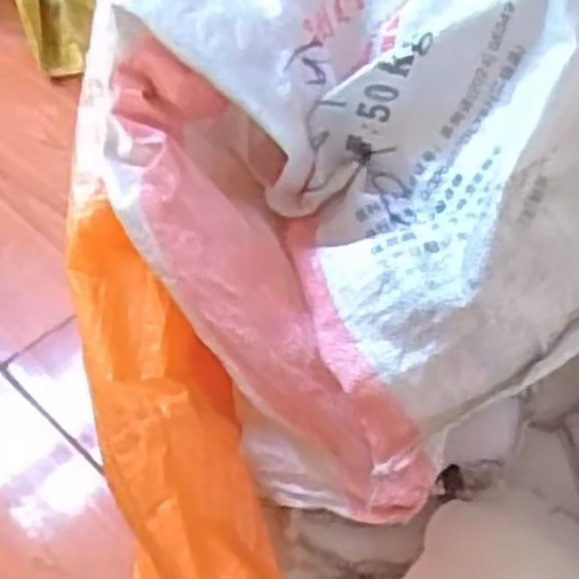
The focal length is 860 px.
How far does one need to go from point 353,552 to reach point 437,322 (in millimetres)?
250

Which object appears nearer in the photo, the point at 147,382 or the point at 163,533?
the point at 163,533

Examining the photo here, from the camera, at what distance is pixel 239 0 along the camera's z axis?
68.1cm

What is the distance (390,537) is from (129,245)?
0.31 m

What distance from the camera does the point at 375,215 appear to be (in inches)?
25.70

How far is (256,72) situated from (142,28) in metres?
0.08

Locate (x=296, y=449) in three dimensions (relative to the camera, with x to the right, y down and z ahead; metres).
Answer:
(0.006, 0.122, 0.652)

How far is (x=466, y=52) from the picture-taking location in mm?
618

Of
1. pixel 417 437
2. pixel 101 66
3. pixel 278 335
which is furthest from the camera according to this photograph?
pixel 101 66

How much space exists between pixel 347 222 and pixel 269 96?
0.345ft

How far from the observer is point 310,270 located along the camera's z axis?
63.3 centimetres

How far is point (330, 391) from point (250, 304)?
87 mm

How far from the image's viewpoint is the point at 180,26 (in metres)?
0.64

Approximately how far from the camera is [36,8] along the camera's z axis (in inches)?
56.55

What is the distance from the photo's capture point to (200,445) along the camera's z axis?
63.8 cm

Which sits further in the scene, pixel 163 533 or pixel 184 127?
pixel 184 127

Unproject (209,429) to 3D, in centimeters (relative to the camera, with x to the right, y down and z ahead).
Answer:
(-5.9, 10.6, 65.5)

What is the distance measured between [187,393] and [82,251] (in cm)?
13.3

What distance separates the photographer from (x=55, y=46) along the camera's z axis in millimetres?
1479

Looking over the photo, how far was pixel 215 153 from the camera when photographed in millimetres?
700

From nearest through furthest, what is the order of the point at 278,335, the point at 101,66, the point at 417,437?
1. the point at 417,437
2. the point at 278,335
3. the point at 101,66

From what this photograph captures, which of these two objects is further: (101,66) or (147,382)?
(101,66)

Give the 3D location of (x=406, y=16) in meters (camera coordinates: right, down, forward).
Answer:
(0.096, -0.217, 0.718)
